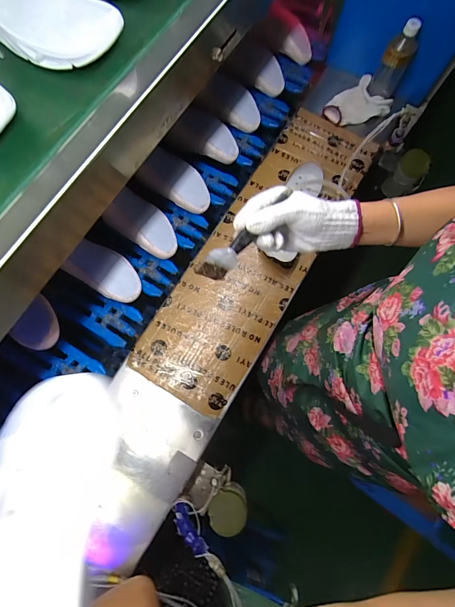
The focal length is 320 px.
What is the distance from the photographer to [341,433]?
1.595ft

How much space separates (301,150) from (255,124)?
0.488 ft

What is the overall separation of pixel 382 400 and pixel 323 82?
802 millimetres

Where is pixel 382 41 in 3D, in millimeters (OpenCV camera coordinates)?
(414, -703, 869)

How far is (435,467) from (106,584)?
0.606 metres

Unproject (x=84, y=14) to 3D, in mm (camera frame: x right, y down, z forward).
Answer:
(-170, -343, 385)

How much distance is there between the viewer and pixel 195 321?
70.3 cm

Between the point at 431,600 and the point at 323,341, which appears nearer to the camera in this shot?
the point at 431,600

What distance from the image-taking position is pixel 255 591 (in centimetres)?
77.0

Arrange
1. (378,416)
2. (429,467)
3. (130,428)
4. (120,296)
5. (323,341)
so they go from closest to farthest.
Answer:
(429,467), (378,416), (323,341), (130,428), (120,296)

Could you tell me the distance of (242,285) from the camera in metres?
0.723

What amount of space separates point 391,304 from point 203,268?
0.674 ft

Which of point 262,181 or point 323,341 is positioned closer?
point 323,341

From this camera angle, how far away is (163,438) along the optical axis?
0.637m

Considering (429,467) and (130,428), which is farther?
(130,428)

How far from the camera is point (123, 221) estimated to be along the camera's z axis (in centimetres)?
75.4

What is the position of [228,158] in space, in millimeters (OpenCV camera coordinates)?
(3, -361, 808)

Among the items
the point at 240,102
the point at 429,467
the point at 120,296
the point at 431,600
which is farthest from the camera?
the point at 240,102

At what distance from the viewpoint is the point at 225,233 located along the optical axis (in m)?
0.753

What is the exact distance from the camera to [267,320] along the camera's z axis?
0.703 metres

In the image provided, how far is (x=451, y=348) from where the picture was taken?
0.781 ft

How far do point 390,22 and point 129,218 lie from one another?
32.58 inches

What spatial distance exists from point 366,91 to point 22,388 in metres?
1.059
